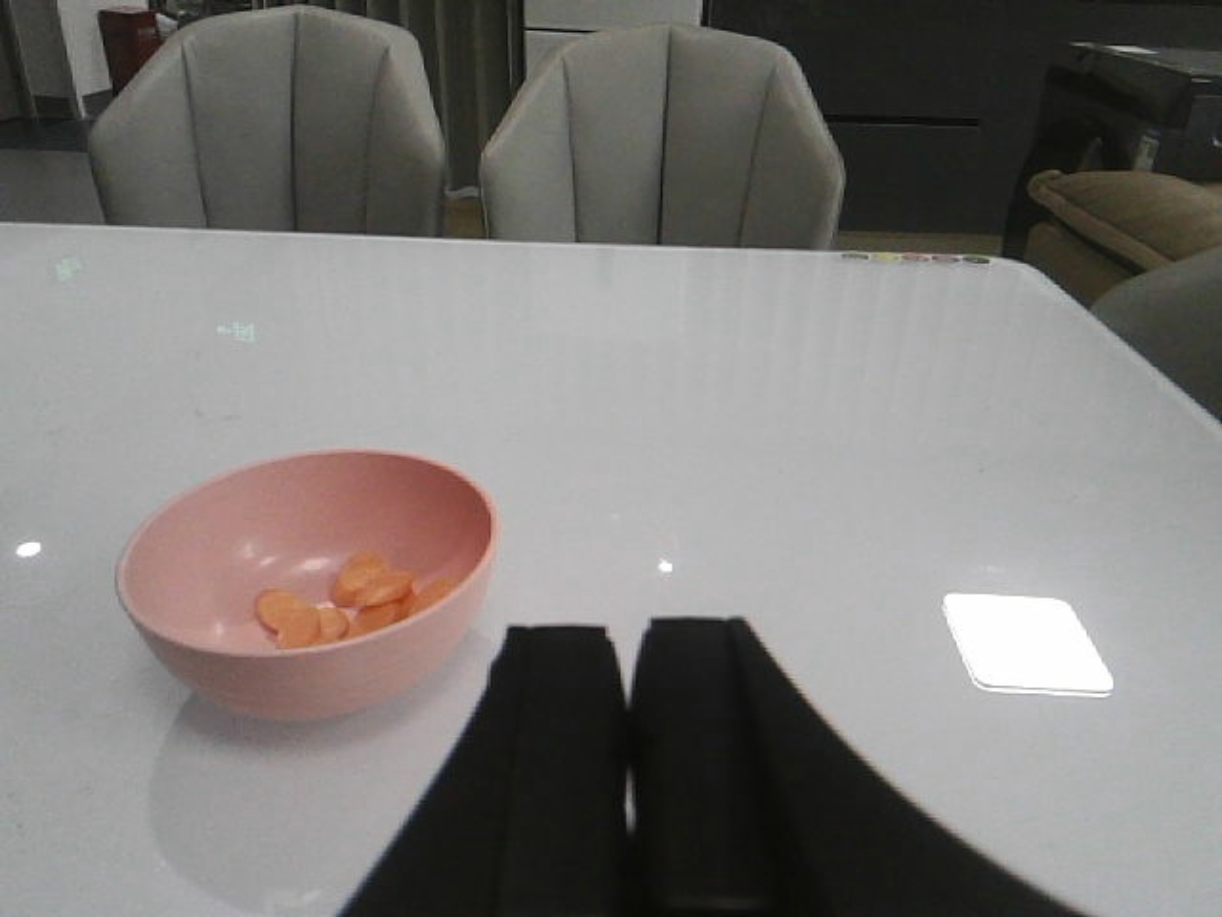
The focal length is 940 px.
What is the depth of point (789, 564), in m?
0.444
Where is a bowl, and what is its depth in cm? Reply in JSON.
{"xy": [277, 524], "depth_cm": 40.7}
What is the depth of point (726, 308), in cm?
75.1
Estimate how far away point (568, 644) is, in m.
0.110
